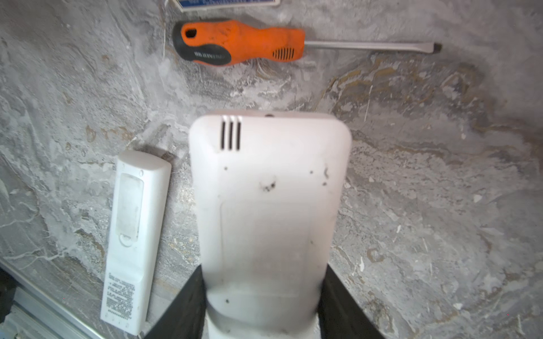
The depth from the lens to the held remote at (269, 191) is 6.3 centimetres.
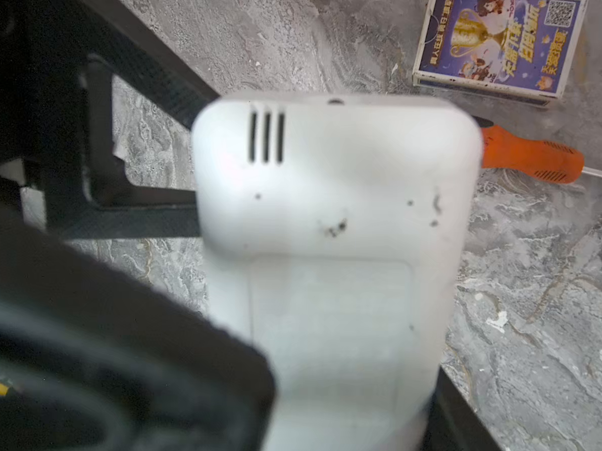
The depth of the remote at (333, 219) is 6.2 centimetres.
